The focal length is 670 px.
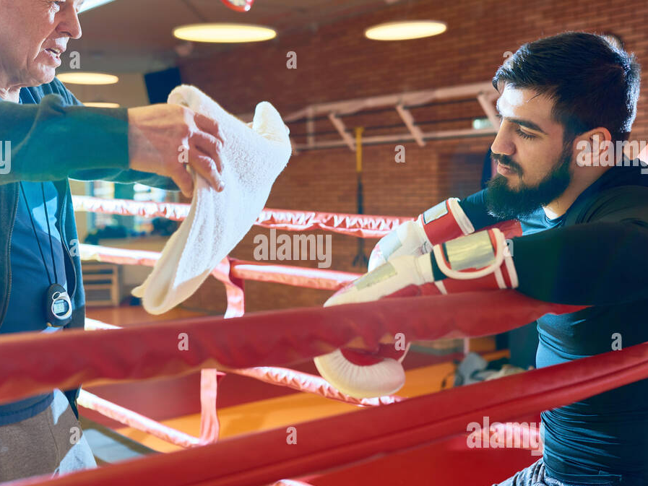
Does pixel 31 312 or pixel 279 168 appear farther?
pixel 31 312

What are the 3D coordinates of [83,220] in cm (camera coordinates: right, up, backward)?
(-409, 38, -1120)

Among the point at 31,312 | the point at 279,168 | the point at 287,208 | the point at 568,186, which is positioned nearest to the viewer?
the point at 279,168

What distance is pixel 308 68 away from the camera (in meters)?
8.92

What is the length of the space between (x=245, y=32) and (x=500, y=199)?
5.08 metres

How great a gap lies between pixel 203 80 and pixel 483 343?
608 centimetres

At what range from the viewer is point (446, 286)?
89 centimetres

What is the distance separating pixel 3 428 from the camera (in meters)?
1.02

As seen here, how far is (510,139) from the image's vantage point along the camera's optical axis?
1.31 m

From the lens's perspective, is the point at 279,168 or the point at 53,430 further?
the point at 53,430

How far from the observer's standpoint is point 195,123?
717 mm

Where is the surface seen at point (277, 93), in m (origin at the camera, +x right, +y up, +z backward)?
(-0.65, 2.07, -9.40)

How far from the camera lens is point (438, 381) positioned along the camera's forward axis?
19.5 feet

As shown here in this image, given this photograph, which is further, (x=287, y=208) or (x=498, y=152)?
(x=287, y=208)

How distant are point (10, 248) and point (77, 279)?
0.58 ft

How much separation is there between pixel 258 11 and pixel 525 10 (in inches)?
130

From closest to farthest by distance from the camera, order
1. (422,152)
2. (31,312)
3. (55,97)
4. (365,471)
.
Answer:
(55,97) < (31,312) < (365,471) < (422,152)

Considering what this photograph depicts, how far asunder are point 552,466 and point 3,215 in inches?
41.2

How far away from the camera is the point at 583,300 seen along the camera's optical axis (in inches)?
34.4

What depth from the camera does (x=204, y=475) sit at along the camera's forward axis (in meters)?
0.59

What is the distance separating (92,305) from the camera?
1088 cm

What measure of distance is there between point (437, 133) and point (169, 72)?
5.54 m

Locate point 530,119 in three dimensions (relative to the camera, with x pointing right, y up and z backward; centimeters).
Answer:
(38, 23, -128)
